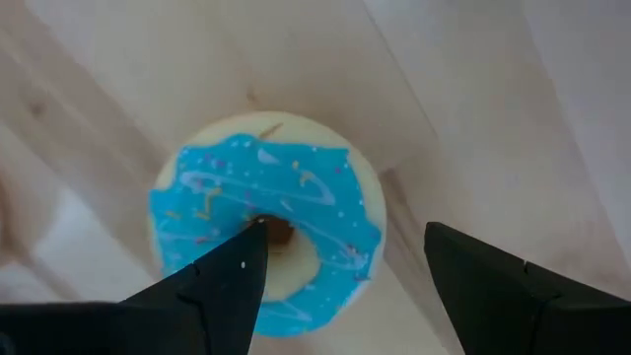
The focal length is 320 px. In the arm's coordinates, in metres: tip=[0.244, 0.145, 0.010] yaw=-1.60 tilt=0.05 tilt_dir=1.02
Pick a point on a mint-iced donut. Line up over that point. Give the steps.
Mint-iced donut: pixel (266, 164)
Where the gripper would land: (347, 234)
Gap right in the picture ≈ -0.025 m
Gap up in the picture ≈ 0.027 m
Picture right, in the arm's axes = (cos(yaw), sin(yaw)) = (cos(-1.60), sin(-1.60)) = (-0.029, -1.000)
Picture up, in the arm's axes = (-sin(yaw), cos(yaw)) = (1.000, -0.029)
Move = gap right · picture right + gap up · picture up = -0.025 · (-0.029, -1.000) + 0.027 · (1.000, -0.029) = (0.028, 0.024) m
Target = tip + move = (0.244, 0.145) + (0.028, 0.024) = (0.272, 0.169) m
Length of the move = √(0.028² + 0.024²) = 0.037 m
Lined up already (within 0.02 m)? 0.037 ≥ 0.02, so no
